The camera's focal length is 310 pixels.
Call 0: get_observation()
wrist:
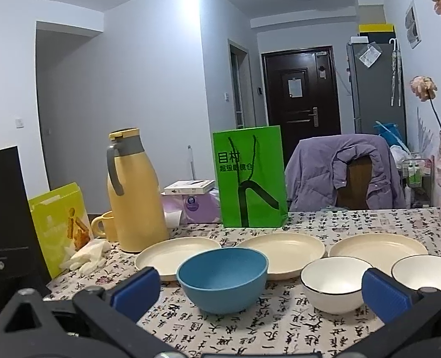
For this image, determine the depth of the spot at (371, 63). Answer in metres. It's 2.82 m away.
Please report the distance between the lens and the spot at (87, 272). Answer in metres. It's about 0.68 m away.
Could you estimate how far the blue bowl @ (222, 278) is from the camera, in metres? 0.54 m from the camera.
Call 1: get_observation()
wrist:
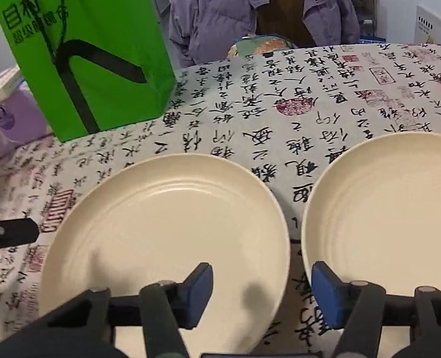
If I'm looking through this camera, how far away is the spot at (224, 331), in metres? The spot at (224, 331) sits about 0.18 m away.
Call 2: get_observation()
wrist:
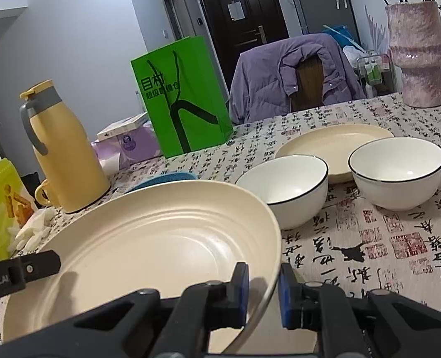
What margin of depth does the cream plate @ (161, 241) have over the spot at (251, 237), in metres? Something like 0.04 m.
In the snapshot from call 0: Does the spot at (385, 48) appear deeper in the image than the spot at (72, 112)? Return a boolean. False
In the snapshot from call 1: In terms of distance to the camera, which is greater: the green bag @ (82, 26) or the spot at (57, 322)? It's the green bag @ (82, 26).
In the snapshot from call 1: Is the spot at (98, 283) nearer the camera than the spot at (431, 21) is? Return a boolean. True
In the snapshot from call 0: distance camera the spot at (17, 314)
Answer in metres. It's about 0.07 m away.
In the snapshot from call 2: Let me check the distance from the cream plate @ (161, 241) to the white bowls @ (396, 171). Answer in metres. Best guess: 0.30 m.
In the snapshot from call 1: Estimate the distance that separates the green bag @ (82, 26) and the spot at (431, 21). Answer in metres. I'd say 1.26 m.
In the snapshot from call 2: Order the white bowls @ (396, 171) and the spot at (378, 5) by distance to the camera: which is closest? The white bowls @ (396, 171), I think.
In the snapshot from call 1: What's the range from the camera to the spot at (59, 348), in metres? Roughly 0.05 m from the viewpoint.
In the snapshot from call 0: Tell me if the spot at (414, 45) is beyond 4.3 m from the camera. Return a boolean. False
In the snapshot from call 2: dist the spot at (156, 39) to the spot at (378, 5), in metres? They're about 2.22 m apart.
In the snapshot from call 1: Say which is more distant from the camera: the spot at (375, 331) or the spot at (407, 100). My answer is the spot at (407, 100).
